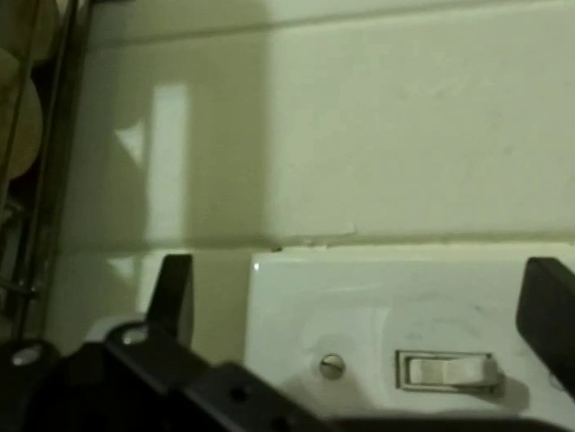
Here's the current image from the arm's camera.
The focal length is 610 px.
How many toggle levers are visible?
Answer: There is one toggle lever visible.
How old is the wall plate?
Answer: Can't tell from the photo
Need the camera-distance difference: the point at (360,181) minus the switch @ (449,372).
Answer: 3.0 centimetres
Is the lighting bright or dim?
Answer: The lighting is rather dim, with shadows on the wall.
